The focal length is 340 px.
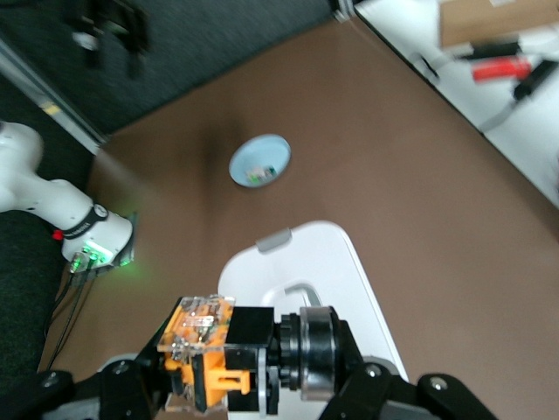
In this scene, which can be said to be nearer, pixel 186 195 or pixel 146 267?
pixel 146 267

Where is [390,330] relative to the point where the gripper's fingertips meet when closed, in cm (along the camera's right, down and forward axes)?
(19.9, 14.4, 41.5)

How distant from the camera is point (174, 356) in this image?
0.391 feet

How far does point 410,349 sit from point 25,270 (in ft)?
3.293

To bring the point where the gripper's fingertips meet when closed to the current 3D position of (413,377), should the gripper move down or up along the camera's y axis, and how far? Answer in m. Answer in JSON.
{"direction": "down", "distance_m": 0.200}

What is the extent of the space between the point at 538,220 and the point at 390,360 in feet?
1.327

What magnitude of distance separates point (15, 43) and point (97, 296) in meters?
1.032

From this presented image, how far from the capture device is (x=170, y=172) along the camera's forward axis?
1137 mm

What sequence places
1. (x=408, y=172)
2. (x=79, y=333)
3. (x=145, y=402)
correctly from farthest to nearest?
(x=79, y=333), (x=408, y=172), (x=145, y=402)

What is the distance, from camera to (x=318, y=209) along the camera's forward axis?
797 mm

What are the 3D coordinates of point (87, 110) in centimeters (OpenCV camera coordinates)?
(-84.3, -43.8, 145.7)

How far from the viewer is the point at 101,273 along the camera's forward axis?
966 mm

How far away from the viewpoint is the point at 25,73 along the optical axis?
125.8 centimetres

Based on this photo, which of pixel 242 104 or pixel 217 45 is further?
pixel 217 45

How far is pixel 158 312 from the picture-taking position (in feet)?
2.614

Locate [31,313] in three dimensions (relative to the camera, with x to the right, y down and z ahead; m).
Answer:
(-0.671, 0.274, 0.900)

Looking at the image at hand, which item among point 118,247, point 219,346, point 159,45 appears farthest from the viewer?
point 159,45

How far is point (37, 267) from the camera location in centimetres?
96.8

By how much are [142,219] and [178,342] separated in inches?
39.51

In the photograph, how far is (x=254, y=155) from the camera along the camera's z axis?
994 mm

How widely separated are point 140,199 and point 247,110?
18.62 inches

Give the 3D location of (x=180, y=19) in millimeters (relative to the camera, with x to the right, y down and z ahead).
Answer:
(-390, -739, 1292)

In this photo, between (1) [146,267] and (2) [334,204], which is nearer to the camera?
(2) [334,204]

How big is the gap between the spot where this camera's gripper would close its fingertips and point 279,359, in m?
0.044

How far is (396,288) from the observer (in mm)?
619

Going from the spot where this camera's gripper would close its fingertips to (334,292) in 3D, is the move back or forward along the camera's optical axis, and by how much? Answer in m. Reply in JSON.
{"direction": "forward", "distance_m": 0.327}

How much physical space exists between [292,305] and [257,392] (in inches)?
15.46
